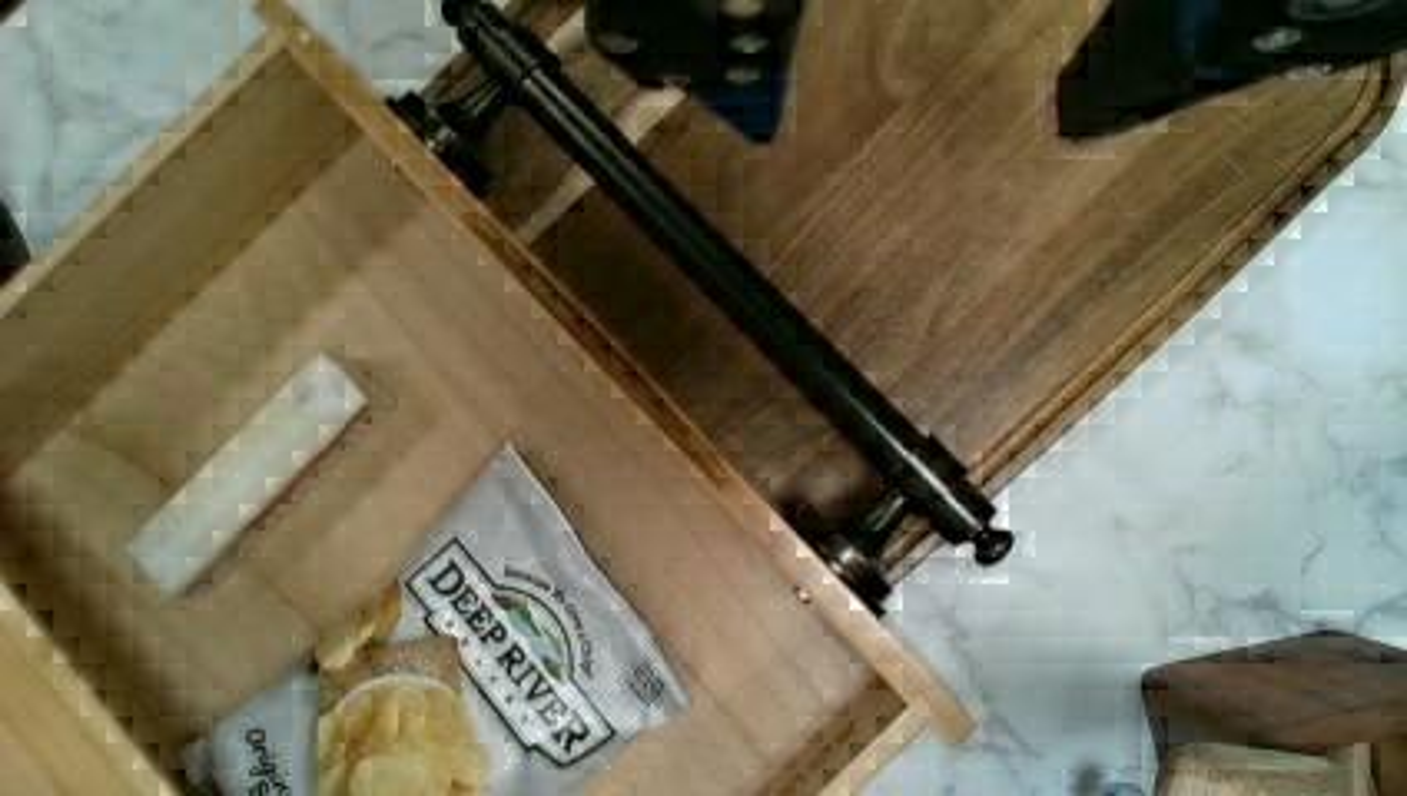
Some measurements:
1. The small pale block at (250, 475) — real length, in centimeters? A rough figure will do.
I'd put the small pale block at (250, 475) at 11 cm.
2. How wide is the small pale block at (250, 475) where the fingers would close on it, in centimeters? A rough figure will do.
3 cm or so.
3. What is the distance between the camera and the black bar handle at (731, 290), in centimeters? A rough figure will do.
Around 38 cm.
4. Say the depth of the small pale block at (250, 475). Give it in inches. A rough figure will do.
17 in from the camera.
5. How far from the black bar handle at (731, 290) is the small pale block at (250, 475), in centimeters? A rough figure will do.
Around 21 cm, point to point.
